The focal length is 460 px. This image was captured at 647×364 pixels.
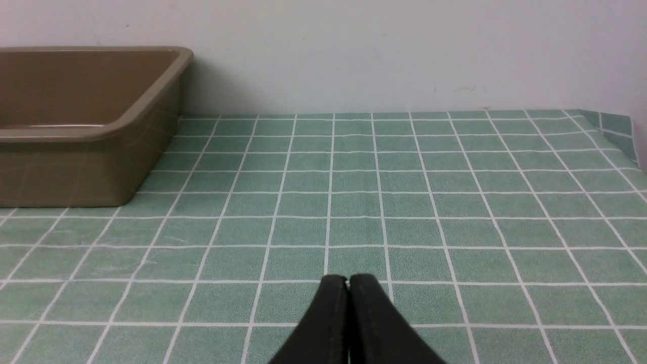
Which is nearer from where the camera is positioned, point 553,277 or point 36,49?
point 553,277

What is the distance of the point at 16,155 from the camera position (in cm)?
40.5

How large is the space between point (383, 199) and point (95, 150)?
264mm

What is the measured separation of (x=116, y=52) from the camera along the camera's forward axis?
53.7 cm

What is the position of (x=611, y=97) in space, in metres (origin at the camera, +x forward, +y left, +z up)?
(0.602, -0.363, 0.121)

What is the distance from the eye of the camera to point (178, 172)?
50.1 cm

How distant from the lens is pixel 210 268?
37.4 cm

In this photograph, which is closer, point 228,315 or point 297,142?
point 228,315

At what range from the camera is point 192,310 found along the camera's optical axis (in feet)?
1.110

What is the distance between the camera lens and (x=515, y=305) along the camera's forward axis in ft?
1.103

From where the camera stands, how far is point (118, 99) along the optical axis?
0.568 meters

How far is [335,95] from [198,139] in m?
0.185

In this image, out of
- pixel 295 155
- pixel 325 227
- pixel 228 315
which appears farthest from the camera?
pixel 295 155

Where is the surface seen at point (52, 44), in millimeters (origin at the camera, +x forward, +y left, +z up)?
(574, 350, 182)

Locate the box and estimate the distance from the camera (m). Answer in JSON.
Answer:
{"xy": [86, 134], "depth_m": 0.390}

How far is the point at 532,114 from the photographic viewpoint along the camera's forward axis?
1.984 ft

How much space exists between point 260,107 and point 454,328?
1.336 feet

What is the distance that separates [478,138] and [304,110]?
229 millimetres
